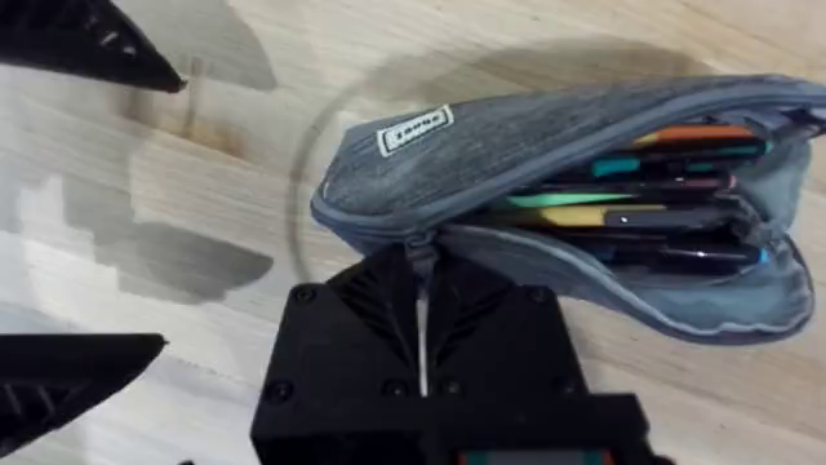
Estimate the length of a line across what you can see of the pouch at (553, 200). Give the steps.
Physical span ≈ 22.9 cm
Edges: (318, 190), (794, 211)
Span in the image = √((794 - 318)² + (211 - 190)²) = 476 px
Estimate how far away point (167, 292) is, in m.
0.290
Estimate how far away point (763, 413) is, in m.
0.295
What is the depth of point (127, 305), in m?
0.293
